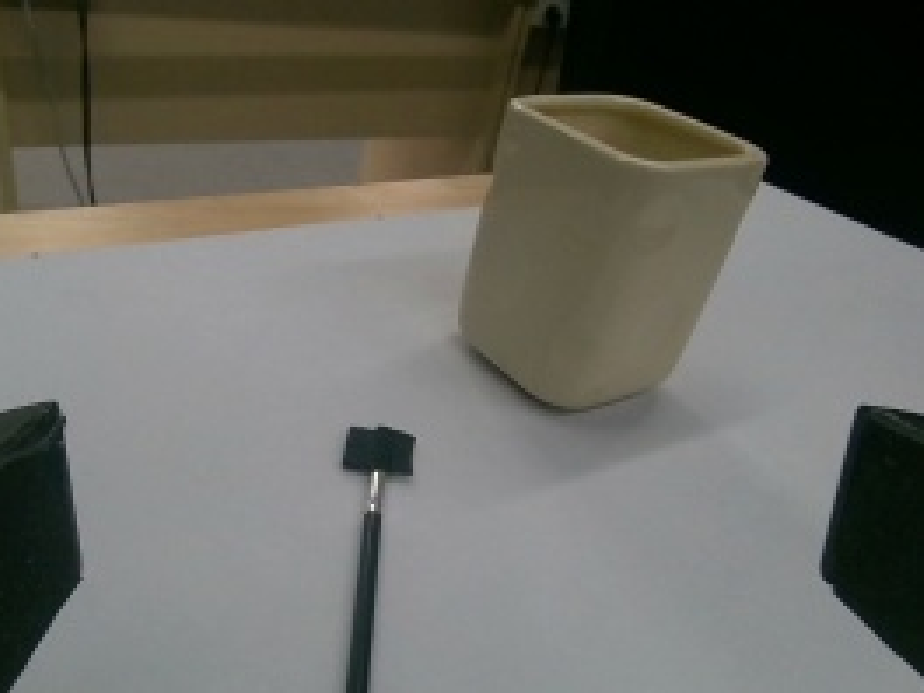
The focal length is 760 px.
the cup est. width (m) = 0.095
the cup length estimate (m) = 0.135
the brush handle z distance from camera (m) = 0.201
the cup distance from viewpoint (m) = 0.257
